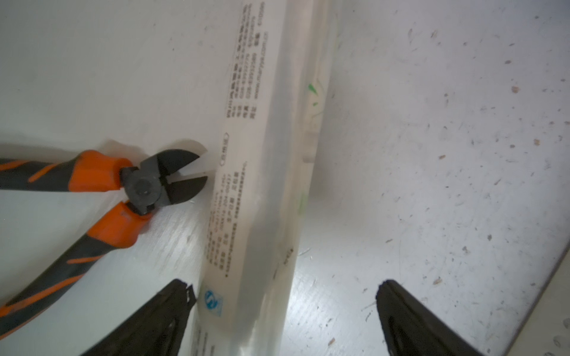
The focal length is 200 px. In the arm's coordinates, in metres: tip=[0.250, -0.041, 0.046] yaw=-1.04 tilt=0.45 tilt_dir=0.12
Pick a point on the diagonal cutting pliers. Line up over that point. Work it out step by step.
Diagonal cutting pliers: at (96, 172)
Going straight down, the gripper lands at: (273, 254)
Error right in the image ≈ -0.089 m
Error up in the image ≈ 0.054 m
Image right, in the arm's axes = (cos(yaw), sin(yaw)) = (cos(-1.04), sin(-1.04)) = (0.506, -0.862)
Image up, in the arm's axes = (-sin(yaw), cos(yaw)) = (0.862, 0.506)
Move = error right * image right + error up * image up = -0.089 * (0.506, -0.862) + 0.054 * (0.862, 0.506) = (0.002, 0.104) m
Target = tip + move = (0.250, -0.041) + (0.002, 0.104) = (0.252, 0.063) m
Distance to move = sqrt(0.002^2 + 0.104^2) = 0.104 m
Already lined up (within 0.02 m)? 0.104 >= 0.02, so no
